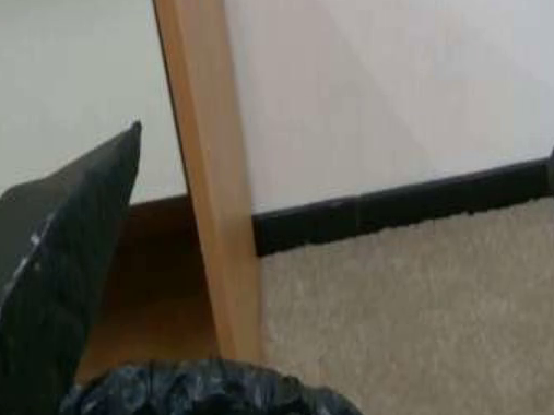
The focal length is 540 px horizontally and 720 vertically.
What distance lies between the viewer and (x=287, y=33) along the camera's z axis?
67.8 centimetres

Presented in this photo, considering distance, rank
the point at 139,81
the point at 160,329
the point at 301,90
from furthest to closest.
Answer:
the point at 301,90
the point at 160,329
the point at 139,81

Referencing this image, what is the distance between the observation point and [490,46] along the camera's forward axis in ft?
2.293

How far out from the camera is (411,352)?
64.8 cm

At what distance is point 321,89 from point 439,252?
0.245m

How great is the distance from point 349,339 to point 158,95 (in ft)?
1.363

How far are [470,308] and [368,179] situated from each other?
0.198m

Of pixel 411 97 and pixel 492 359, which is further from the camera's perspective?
pixel 411 97

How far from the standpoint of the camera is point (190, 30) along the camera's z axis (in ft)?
1.199

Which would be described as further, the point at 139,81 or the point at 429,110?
the point at 429,110

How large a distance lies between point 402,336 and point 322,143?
225mm

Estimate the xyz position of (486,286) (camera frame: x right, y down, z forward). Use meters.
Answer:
(0.280, 0.078, 0.703)

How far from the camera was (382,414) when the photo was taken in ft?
1.953

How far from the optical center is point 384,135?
749 mm

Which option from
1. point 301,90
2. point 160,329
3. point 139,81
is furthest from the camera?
point 301,90

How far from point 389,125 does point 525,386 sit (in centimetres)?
30.4

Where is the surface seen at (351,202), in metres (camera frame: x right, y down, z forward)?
(0.111, -0.006, 0.787)

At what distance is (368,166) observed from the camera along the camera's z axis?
0.770 m

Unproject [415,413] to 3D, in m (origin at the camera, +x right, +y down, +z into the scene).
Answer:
(0.153, 0.168, 0.591)

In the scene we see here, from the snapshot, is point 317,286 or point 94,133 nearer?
point 94,133

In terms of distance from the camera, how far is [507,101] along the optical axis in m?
0.735

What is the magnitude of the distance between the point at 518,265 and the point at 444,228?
115mm

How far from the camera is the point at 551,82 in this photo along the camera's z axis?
2.384 ft
